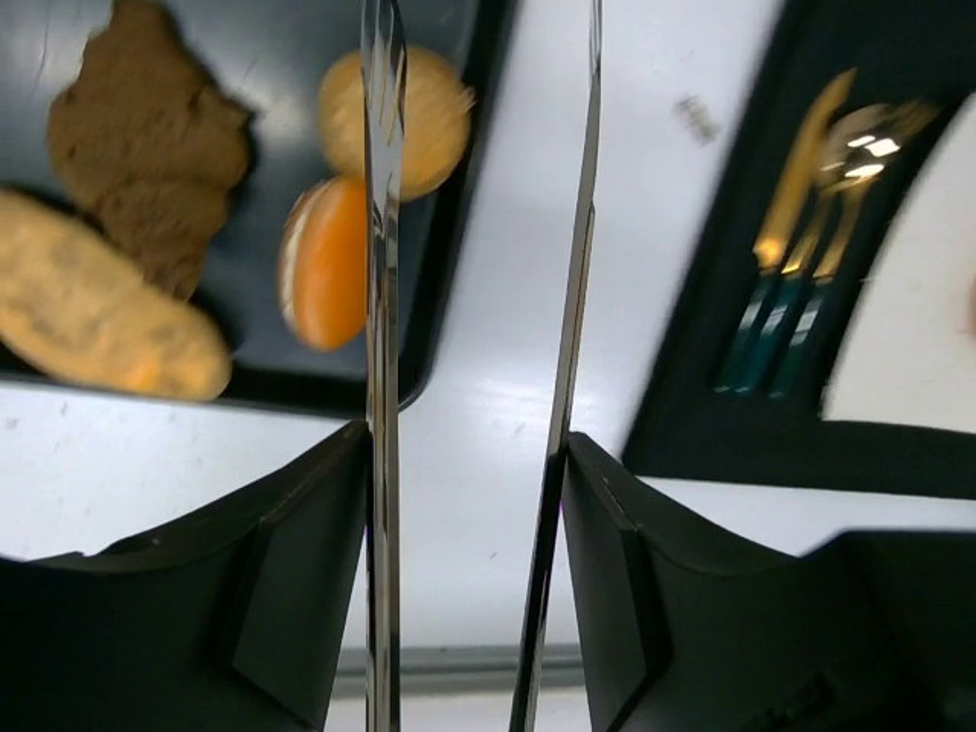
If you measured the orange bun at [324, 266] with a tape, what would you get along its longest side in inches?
3.0

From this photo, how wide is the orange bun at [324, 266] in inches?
1.5

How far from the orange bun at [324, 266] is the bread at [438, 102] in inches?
3.4

